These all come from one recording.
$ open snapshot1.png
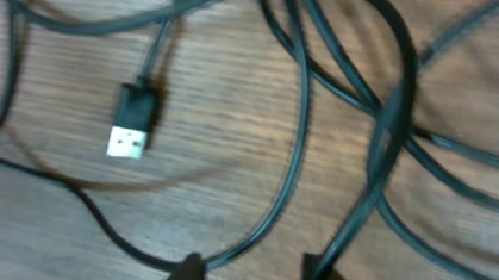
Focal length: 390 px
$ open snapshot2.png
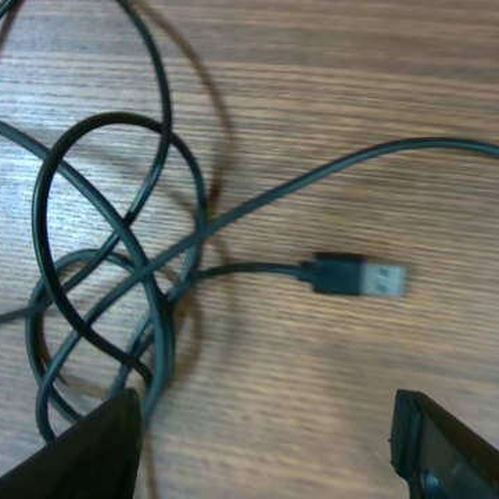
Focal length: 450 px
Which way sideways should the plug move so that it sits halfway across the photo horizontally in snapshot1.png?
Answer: Right
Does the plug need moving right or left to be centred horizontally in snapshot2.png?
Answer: Left
